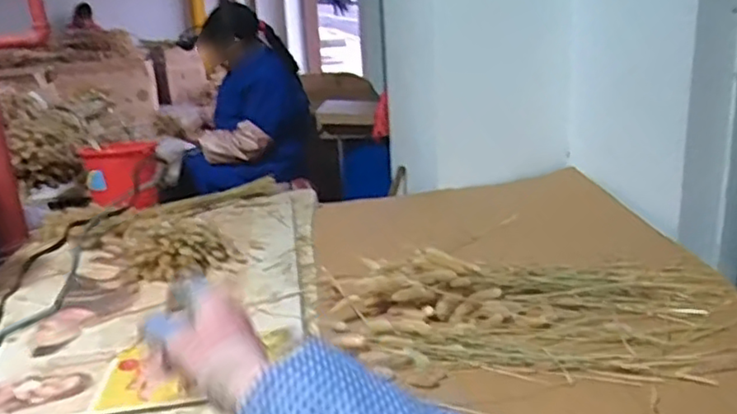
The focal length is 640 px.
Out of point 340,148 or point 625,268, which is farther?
point 340,148

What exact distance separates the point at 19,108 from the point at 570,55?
6.263ft

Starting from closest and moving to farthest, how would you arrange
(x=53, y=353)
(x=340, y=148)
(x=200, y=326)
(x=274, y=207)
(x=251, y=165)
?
(x=200, y=326) → (x=53, y=353) → (x=274, y=207) → (x=251, y=165) → (x=340, y=148)

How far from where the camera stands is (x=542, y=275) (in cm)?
91.1

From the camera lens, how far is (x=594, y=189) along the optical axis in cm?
119.0

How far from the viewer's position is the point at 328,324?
88.1 centimetres

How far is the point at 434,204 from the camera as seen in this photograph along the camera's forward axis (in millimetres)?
1324

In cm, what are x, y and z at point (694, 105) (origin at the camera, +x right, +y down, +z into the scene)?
(58.6, -18.3, 113.3)

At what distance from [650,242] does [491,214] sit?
0.297m

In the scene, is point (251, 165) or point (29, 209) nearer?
point (29, 209)

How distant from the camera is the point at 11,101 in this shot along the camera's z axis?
7.452 ft

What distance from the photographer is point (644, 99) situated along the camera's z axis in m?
1.303

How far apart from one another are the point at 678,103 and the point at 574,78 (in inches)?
13.25

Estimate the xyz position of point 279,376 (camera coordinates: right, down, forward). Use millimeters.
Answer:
(-57, 108, 414)

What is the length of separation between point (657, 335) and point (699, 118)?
0.511 metres

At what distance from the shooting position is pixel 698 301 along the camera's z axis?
861mm

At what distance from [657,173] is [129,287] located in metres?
1.112

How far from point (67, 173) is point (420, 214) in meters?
1.303

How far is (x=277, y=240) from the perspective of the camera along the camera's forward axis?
149.9cm

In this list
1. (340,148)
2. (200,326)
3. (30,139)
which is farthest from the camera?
(340,148)

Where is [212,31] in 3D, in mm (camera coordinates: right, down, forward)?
(-613, -687, 2491)

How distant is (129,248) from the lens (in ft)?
4.358

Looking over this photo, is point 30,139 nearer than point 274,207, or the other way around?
point 274,207
